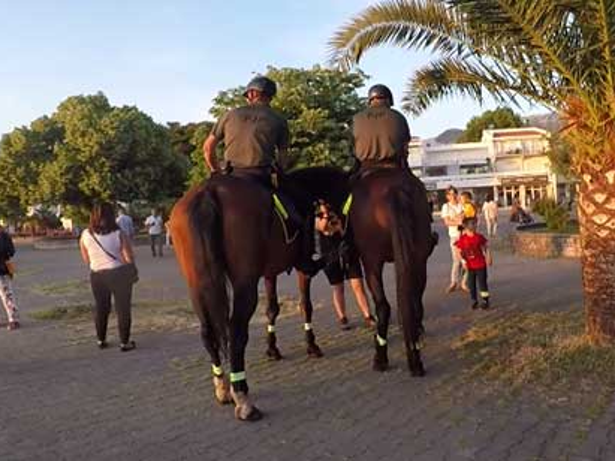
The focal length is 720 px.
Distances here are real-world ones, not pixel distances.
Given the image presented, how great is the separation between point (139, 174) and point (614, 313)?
33632 millimetres

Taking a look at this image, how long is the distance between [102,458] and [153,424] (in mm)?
649

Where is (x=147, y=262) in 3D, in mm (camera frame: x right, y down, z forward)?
(-4687, 956, 22311)

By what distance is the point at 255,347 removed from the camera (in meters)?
7.46

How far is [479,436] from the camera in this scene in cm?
419

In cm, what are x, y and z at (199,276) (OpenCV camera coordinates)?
(-73, 31, 510)

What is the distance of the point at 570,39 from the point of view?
5.97 metres

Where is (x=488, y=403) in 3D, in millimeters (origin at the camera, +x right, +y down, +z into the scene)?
(1233, 1181, 4821)

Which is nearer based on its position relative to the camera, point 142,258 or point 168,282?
point 168,282

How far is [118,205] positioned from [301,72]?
2299cm

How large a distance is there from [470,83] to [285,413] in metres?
3.93

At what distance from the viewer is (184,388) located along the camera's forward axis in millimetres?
5940

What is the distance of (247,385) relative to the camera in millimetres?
5547

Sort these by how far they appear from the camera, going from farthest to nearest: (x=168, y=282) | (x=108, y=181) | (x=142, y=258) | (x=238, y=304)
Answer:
1. (x=108, y=181)
2. (x=142, y=258)
3. (x=168, y=282)
4. (x=238, y=304)

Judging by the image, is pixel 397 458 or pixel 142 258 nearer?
pixel 397 458

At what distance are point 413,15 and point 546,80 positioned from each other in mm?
1496

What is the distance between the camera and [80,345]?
8.44 metres

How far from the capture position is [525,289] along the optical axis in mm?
10385

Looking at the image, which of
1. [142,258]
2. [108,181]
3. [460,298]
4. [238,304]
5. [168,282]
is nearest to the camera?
[238,304]

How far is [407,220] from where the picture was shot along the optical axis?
5687mm

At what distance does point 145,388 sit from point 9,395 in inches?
42.6

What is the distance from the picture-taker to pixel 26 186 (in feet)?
125

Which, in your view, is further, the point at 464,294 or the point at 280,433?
the point at 464,294
